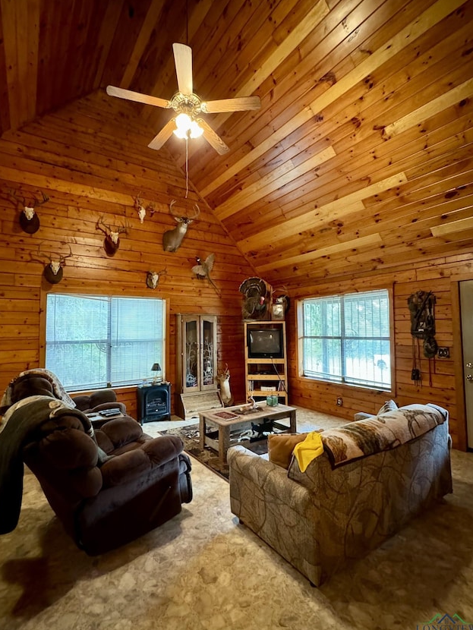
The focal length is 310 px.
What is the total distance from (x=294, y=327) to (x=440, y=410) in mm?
3474

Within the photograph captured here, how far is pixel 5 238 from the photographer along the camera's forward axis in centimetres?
404

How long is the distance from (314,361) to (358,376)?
0.93 metres

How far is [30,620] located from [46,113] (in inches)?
213

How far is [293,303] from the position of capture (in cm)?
601

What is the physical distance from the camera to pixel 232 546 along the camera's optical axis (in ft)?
6.84

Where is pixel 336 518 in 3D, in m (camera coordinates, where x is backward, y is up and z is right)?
(-1.78, -1.16, 0.57)

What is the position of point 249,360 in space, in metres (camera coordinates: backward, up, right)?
(-5.69, -0.84, 0.23)

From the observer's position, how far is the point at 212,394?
5471 millimetres

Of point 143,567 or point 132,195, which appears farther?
point 132,195

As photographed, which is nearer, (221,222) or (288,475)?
(288,475)

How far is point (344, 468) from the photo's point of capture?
5.91 feet

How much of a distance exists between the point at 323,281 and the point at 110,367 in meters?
3.80

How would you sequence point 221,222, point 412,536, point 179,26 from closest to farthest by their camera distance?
1. point 412,536
2. point 179,26
3. point 221,222

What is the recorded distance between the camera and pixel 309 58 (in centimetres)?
291

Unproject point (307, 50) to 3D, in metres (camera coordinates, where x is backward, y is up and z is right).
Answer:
(-2.86, 2.45, 0.65)

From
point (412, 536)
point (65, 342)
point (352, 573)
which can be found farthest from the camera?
point (65, 342)

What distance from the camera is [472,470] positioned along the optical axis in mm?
3209

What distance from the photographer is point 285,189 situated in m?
4.34

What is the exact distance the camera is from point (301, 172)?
3.99 meters

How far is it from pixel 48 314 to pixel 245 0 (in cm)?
420

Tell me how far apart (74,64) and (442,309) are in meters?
5.38

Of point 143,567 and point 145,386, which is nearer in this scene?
point 143,567
